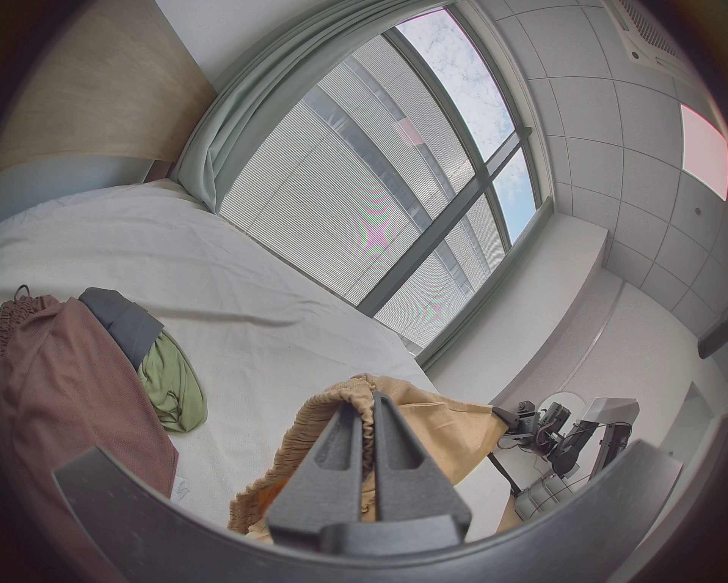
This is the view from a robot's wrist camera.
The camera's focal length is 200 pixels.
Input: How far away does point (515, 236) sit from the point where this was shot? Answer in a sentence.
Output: Point (515, 236) has a depth from the camera of 195.6 centimetres.
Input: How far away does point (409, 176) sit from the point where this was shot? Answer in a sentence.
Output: Point (409, 176) has a depth from the camera of 125.3 centimetres.
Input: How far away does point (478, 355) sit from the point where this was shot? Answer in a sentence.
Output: Point (478, 355) has a depth from the camera of 180.6 centimetres.
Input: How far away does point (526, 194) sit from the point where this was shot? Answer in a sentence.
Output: Point (526, 194) has a depth from the camera of 174.8 centimetres.
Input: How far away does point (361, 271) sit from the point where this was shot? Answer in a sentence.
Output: Point (361, 271) has a depth from the camera of 148.5 centimetres.
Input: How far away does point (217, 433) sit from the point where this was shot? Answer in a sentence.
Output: Point (217, 433) has a depth from the camera of 21.1 centimetres.
